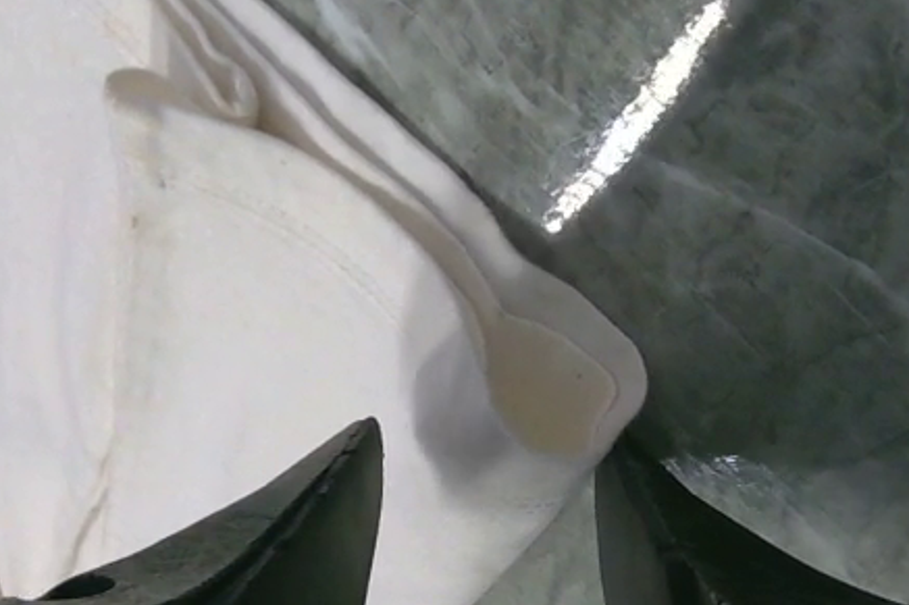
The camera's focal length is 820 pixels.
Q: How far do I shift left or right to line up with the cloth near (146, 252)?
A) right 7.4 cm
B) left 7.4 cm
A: B) left 7.4 cm
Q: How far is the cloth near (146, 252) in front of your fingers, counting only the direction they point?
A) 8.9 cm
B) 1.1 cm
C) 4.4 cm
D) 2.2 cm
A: C) 4.4 cm
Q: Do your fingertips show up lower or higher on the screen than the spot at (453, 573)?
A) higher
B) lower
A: A) higher
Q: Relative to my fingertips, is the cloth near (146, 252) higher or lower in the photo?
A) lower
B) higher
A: B) higher
